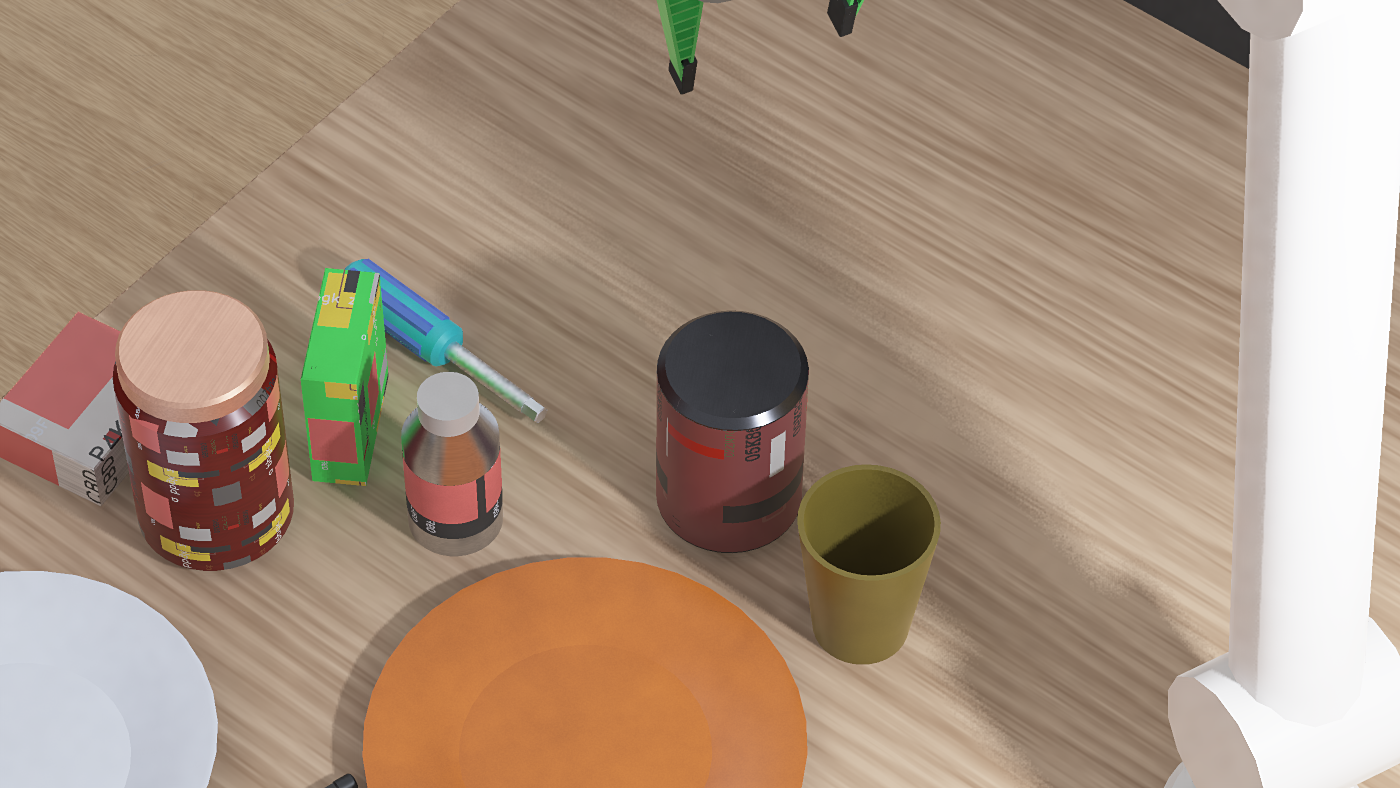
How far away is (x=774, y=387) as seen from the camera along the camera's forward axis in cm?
179.5

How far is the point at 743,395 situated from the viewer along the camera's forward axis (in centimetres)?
179.2

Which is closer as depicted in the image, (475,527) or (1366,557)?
(1366,557)

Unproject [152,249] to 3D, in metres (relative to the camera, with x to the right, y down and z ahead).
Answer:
(-0.426, -0.112, 2.890)

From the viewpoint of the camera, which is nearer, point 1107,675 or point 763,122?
point 1107,675

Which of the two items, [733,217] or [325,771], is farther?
[733,217]

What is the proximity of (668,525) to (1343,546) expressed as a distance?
0.429 meters

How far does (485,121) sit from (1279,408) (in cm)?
66.8

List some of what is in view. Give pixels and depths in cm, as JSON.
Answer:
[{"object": "jar", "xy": [203, 430], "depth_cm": 176.5}]

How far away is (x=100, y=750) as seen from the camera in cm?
178.8

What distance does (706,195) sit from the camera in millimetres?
2016

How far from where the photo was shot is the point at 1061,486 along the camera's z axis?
6.227 feet

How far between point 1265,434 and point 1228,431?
0.407 metres

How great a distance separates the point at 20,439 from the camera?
6.149 ft

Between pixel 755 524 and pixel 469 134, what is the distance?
0.322m

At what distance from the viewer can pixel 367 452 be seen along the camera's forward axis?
1.885m

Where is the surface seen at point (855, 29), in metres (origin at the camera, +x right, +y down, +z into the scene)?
(0.088, -0.205, 2.093)

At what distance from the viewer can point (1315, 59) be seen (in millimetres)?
1375
